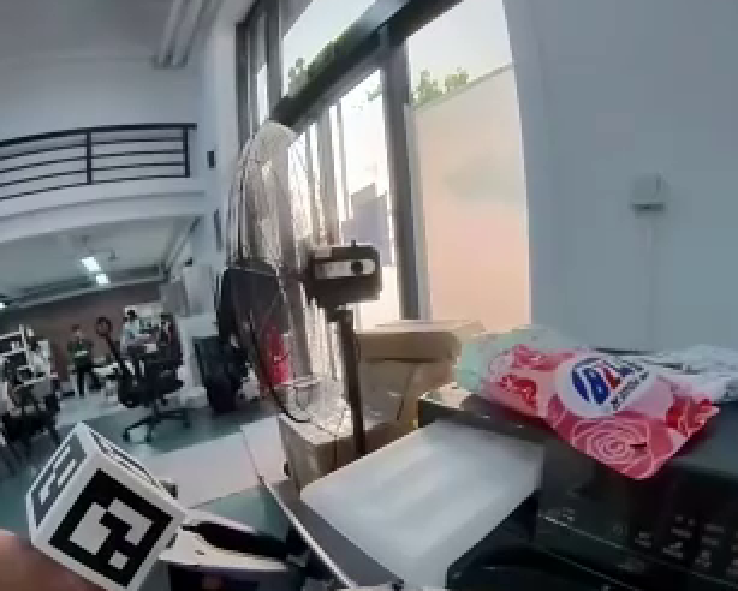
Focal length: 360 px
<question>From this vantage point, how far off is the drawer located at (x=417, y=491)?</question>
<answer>12.4 inches</answer>
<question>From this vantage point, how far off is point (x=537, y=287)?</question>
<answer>43.6 inches</answer>
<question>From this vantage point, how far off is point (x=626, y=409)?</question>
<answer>11.5 inches</answer>
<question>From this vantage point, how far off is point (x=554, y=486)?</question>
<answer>11.7 inches</answer>
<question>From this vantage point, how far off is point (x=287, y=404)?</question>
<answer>66.6 inches</answer>
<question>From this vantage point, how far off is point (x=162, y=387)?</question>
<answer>121.2 inches</answer>
